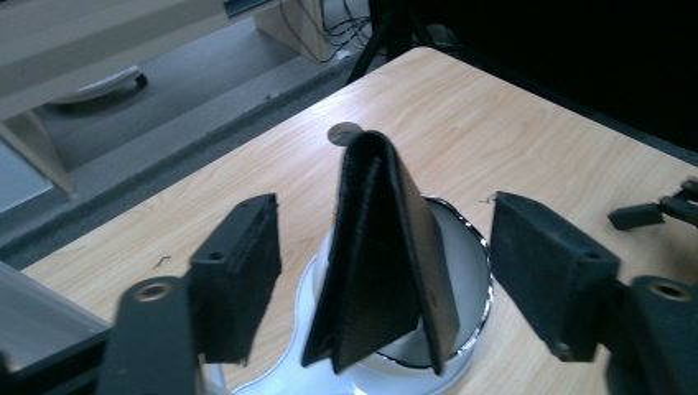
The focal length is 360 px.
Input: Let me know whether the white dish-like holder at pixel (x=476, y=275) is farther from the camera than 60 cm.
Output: No
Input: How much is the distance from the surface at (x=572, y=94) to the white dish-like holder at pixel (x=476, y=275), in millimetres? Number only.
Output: 1270
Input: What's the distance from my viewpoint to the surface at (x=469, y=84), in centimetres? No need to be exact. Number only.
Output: 54
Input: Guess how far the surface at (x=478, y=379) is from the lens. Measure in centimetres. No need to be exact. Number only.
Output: 29
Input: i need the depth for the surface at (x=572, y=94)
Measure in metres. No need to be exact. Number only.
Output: 1.25
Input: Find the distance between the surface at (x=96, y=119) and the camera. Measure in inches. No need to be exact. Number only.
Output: 61
